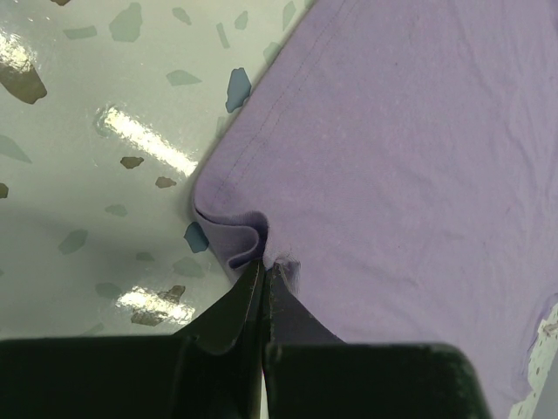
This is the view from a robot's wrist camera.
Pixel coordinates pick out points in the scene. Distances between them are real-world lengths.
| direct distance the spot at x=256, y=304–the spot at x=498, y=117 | 34.3 cm. |
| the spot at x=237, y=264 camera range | 17.5 cm. |
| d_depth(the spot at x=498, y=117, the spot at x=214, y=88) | 17.6 cm. |
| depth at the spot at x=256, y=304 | 9.6 cm. |
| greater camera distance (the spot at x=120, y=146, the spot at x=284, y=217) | The spot at x=284, y=217. |
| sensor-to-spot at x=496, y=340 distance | 45.2 cm. |
